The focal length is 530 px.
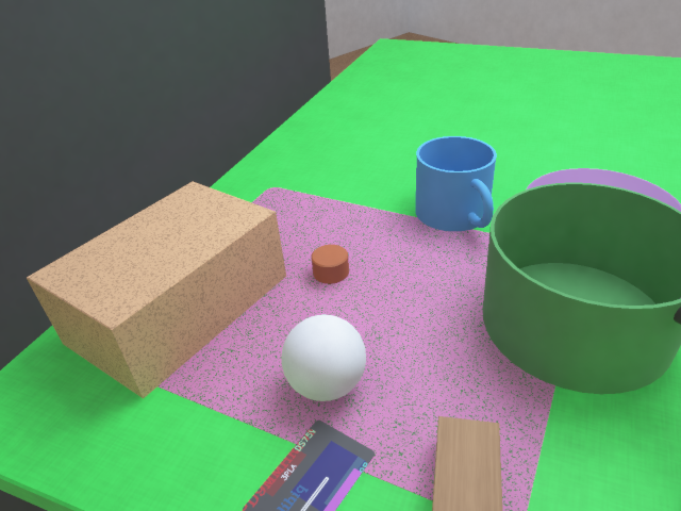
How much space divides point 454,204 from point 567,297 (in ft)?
0.755

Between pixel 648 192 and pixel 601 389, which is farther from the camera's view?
pixel 648 192

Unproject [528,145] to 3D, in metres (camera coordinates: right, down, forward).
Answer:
(0.270, -0.158, 0.758)

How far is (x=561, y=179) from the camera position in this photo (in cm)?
64.3

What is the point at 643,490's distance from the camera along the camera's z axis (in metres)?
0.354

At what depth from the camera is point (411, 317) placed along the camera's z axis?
498mm

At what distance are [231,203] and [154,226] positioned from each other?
0.073m

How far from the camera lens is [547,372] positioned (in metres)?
0.421

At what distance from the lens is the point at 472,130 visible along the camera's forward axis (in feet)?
2.650

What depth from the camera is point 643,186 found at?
2.017 feet

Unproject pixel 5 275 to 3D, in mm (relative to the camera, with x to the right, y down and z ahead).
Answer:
(-381, 22, 623)

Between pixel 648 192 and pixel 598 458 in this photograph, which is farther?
pixel 648 192

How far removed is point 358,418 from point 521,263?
0.239 meters

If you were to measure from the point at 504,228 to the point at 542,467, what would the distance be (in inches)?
8.24

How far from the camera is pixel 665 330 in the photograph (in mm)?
374

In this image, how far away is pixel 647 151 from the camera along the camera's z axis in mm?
722

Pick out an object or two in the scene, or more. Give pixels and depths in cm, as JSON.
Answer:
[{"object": "ball", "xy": [324, 358], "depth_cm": 39.0}, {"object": "mug", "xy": [454, 190], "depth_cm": 56.9}, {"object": "box", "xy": [162, 283], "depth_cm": 43.4}, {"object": "pot", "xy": [610, 267], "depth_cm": 51.9}]

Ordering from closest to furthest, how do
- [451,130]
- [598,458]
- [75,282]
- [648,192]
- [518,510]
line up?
1. [518,510]
2. [598,458]
3. [75,282]
4. [648,192]
5. [451,130]
